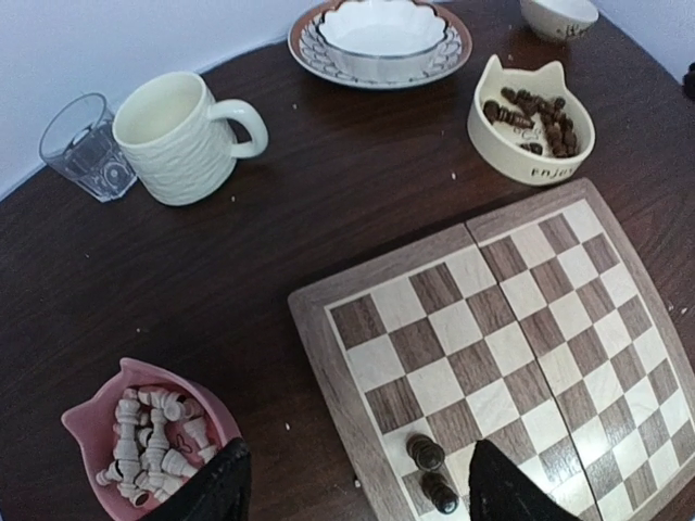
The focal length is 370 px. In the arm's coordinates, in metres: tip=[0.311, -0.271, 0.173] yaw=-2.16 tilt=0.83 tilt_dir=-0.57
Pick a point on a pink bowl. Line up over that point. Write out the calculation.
Pink bowl: at (90, 420)
Where the gripper would land: (365, 438)
Offset right in the picture: about -0.200 m
Offset up in the picture: about -0.009 m, ignoring height (the point only appears above the landing spot because of the viewpoint)
Picture right, in the arm's axes = (cos(yaw), sin(yaw)) = (cos(-2.16), sin(-2.16)) = (-0.556, -0.831)
Picture up, in the arm's axes = (-sin(yaw), cos(yaw)) = (0.831, -0.556)
Move = offset right * picture right + offset up * picture up = -0.200 * (-0.556, -0.831) + (-0.009) * (0.831, -0.556) = (0.104, 0.171) m
Goal = tip + move = (0.311, -0.271) + (0.104, 0.171) = (0.415, -0.100) m
Distance to move = sqrt(0.104^2 + 0.171^2) = 0.200 m
Lined up to begin with (within 0.02 m)? 0.200 >= 0.02, so no
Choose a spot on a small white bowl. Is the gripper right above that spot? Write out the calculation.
Small white bowl: at (380, 40)
Where the gripper would land: (365, 438)
Offset right in the picture: about 0.021 m
Offset up in the picture: about 0.407 m
Picture right, in the arm's axes = (cos(yaw), sin(yaw)) = (cos(-2.16), sin(-2.16)) = (-0.556, -0.831)
Picture up, in the arm's axes = (-sin(yaw), cos(yaw)) = (0.831, -0.556)
Move = offset right * picture right + offset up * picture up = 0.021 * (-0.556, -0.831) + 0.407 * (0.831, -0.556) = (0.327, -0.244) m
Goal = tip + move = (0.311, -0.271) + (0.327, -0.244) = (0.638, -0.515) m
Distance to move = sqrt(0.327^2 + (-0.244)^2) = 0.408 m
Lined up (within 0.02 m)? 0.408 >= 0.02, so no
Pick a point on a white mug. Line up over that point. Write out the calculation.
White mug: at (172, 132)
Where the gripper would land: (365, 438)
Offset right in the picture: about -0.144 m
Offset up in the picture: about 0.203 m
Picture right, in the arm's axes = (cos(yaw), sin(yaw)) = (cos(-2.16), sin(-2.16)) = (-0.556, -0.831)
Picture up, in the arm's axes = (-sin(yaw), cos(yaw)) = (0.831, -0.556)
Move = offset right * picture right + offset up * picture up = -0.144 * (-0.556, -0.831) + 0.203 * (0.831, -0.556) = (0.249, 0.007) m
Goal = tip + move = (0.311, -0.271) + (0.249, 0.007) = (0.560, -0.264) m
Distance to move = sqrt(0.249^2 + 0.007^2) = 0.249 m
Lined up to begin with (within 0.02 m)? 0.249 >= 0.02, so no
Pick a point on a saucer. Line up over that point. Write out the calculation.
Saucer: at (310, 49)
Where the gripper would land: (365, 438)
Offset right in the picture: about -0.055 m
Offset up in the picture: about 0.360 m
Picture right, in the arm's axes = (cos(yaw), sin(yaw)) = (cos(-2.16), sin(-2.16)) = (-0.556, -0.831)
Picture up, in the arm's axes = (-sin(yaw), cos(yaw)) = (0.831, -0.556)
Move = offset right * picture right + offset up * picture up = -0.055 * (-0.556, -0.831) + 0.360 * (0.831, -0.556) = (0.330, -0.154) m
Goal = tip + move = (0.311, -0.271) + (0.330, -0.154) = (0.641, -0.425) m
Distance to move = sqrt(0.330^2 + (-0.154)^2) = 0.364 m
Lined up to begin with (within 0.02 m)? 0.364 >= 0.02, so no
